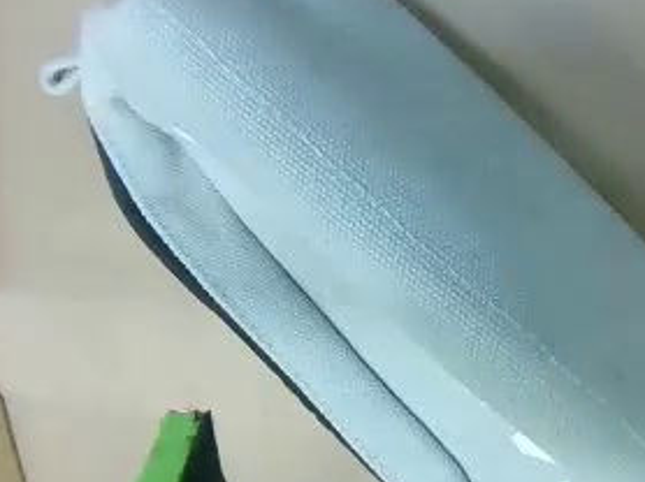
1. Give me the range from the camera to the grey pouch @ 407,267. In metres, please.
about 0.171 m
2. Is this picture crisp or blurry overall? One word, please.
Blurry
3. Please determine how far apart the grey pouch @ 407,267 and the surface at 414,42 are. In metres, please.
about 0.057 m
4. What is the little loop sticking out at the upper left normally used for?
A small loop like that is normally used for hanging something up or holding onto it.
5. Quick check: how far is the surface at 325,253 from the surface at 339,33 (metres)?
about 0.048 m
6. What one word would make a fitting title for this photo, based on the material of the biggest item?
Fabric
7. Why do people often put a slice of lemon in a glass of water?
It gives the water a fresh, slightly tangy flavour.
